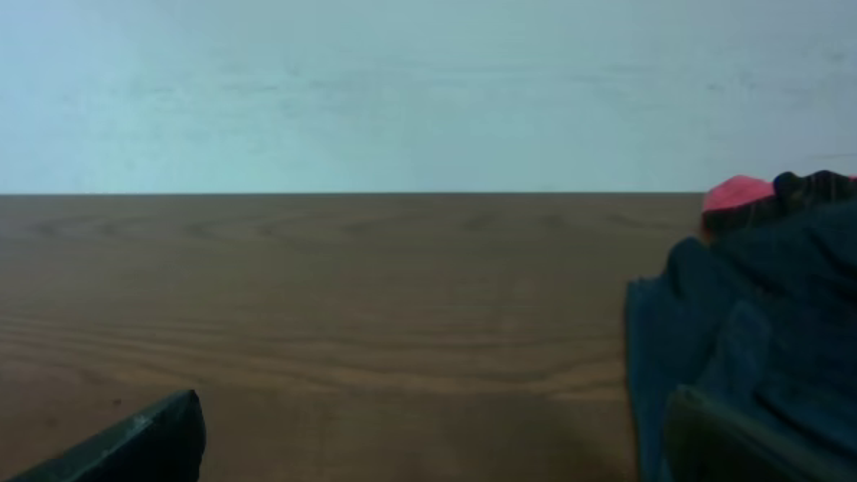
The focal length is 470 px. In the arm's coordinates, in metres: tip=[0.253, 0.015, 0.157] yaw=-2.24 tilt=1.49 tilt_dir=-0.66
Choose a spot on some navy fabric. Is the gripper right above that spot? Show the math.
Navy fabric: at (761, 321)
Spot straight below the gripper: below the image
Gap right in the image ≈ 0.212 m
Gap up in the image ≈ 0.184 m
Image right, in the arm's axes = (cos(yaw), sin(yaw)) = (cos(-2.24), sin(-2.24)) = (-0.620, -0.784)
Image up, in the arm's axes = (-sin(yaw), cos(yaw)) = (0.784, -0.620)
Move = gap right × image right + gap up × image up = 0.212 × (-0.620, -0.784) + 0.184 × (0.784, -0.620) = (0.013, -0.280) m
Goal = tip + move = (0.253, 0.015) + (0.013, -0.280) = (0.266, -0.265) m
Distance to move = √(0.013² + (-0.280)²) = 0.280 m
Lined up (within 0.02 m)? 0.280 ≥ 0.02, so no
